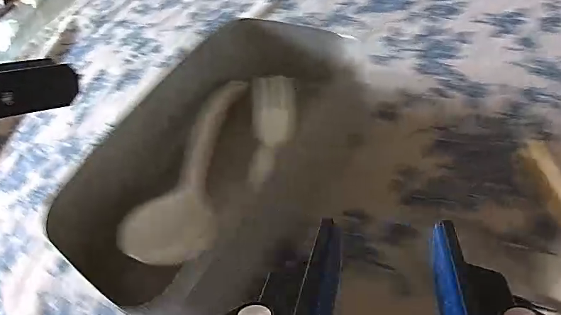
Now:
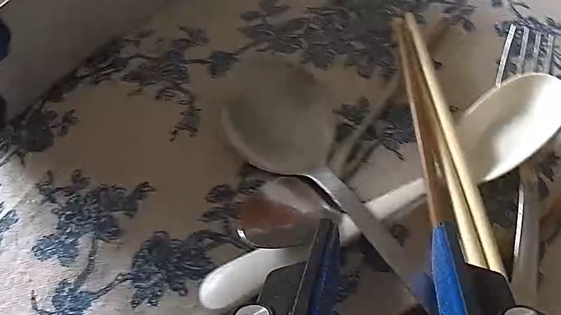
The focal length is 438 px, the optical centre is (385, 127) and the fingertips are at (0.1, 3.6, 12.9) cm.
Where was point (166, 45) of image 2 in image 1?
[343, 232]
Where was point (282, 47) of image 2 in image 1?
[437, 205]
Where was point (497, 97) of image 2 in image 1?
out of view
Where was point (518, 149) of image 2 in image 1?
out of view
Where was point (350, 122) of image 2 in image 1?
[512, 244]
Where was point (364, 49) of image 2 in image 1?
[496, 186]
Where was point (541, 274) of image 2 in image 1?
out of view
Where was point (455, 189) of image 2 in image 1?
out of view
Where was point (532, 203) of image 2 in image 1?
out of view
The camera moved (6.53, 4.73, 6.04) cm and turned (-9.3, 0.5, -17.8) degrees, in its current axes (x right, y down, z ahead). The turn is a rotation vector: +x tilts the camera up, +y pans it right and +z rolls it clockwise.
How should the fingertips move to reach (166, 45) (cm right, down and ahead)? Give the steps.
Same point in image 1: (343, 232)
Lens distortion: too large to triangulate
Depth by eye ≈ 18.6 cm
Right of the camera ≈ -10.4 cm
Down from the camera ≈ -3.9 cm
Offset = (right, down, depth) - fingertips = (-10.4, -3.9, 18.6) - (0.1, 3.6, 12.9) = (-10.5, -7.5, 5.7) cm
Is that point where the fingertips would close? no
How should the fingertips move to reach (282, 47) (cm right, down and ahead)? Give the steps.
Same point in image 1: (437, 205)
Lens distortion: small
Corrected for the turn = (437, 205) rotated by (9.3, -0.5, 17.8) degrees = (417, 145)
Shift in x = 417 - 282 = 135 px
Pixels from centre = 417 - 385 = 32 px
Depth = (focal length * move right - pixels from centre * move ahead) / shift = (438 * 6.53 - 32 * 6.04) / 135 = (2860.14 - 193.28) / 135 = 2666.86 / 135 = 19.8 cm
Right of the camera ≈ -4.8 cm
Down from the camera ≈ -3.7 cm
Offset = (right, down, depth) - fingertips = (-4.8, -3.7, 19.8) - (0.1, 3.6, 12.9) = (-4.9, -7.3, 6.9) cm
Is that point where the fingertips would close? no
